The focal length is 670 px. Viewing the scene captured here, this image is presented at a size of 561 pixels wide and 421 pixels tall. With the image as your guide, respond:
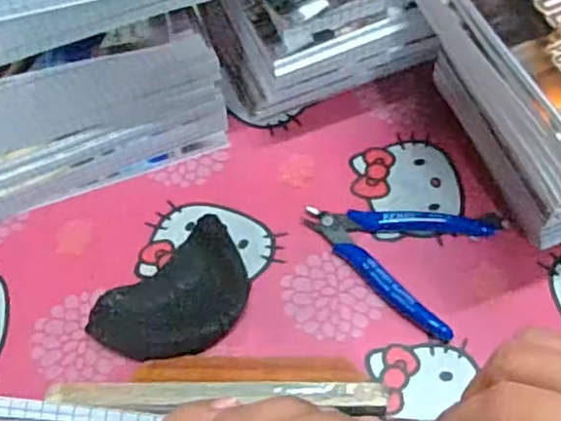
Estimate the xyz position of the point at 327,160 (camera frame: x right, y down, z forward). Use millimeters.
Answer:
(35, -37, 488)

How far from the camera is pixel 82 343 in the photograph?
1.411 feet

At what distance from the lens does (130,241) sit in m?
0.464

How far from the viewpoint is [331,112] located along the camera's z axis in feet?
1.664

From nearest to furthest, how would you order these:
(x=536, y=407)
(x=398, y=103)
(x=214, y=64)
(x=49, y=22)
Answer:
(x=536, y=407), (x=49, y=22), (x=214, y=64), (x=398, y=103)

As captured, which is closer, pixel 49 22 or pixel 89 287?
pixel 49 22

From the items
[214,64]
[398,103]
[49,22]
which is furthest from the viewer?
[398,103]

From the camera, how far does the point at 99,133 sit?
46.2cm

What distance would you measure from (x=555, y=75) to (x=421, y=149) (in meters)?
0.183

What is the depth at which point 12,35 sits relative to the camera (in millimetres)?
390

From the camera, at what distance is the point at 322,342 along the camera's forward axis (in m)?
0.418

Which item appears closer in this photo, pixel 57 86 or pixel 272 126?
pixel 57 86

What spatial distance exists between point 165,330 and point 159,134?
14.2 centimetres

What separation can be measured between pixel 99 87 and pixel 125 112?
0.031 m

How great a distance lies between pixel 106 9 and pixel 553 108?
26.2 centimetres

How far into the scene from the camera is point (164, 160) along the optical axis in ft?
1.616

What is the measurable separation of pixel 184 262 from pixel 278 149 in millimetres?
118

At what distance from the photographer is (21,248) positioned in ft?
1.538

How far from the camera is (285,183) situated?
48.2 cm

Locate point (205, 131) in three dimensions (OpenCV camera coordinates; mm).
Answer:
(-54, -58, 489)

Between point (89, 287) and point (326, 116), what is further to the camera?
point (326, 116)

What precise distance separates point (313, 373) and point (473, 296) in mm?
117

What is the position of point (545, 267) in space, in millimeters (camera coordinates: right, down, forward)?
(175, 37, 433)
